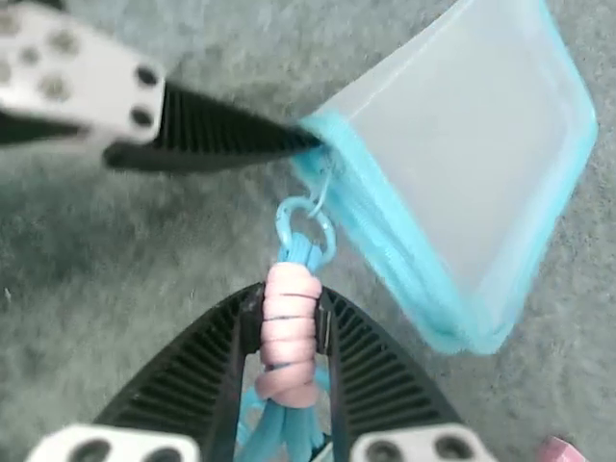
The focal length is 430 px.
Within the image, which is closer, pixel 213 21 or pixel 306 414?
pixel 306 414

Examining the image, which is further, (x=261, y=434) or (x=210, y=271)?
(x=210, y=271)

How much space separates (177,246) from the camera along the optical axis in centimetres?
23.5

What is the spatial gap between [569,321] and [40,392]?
30.1cm

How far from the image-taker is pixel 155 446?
0.07 meters

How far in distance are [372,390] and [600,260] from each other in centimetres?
25.3

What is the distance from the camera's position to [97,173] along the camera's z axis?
232 mm

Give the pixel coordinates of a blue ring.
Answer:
(306, 225)

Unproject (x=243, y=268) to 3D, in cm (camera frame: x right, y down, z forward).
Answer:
(-4.1, 2.0, 23.9)

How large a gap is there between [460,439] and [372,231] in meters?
0.10

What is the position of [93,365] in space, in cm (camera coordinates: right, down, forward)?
(-11.4, 6.8, 22.3)

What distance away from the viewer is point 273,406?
0.12m

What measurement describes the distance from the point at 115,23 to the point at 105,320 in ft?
0.53

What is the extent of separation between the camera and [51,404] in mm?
218

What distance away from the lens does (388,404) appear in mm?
86

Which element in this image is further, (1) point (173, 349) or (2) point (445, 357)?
(2) point (445, 357)

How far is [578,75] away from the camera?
0.937 feet

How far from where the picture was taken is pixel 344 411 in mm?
86
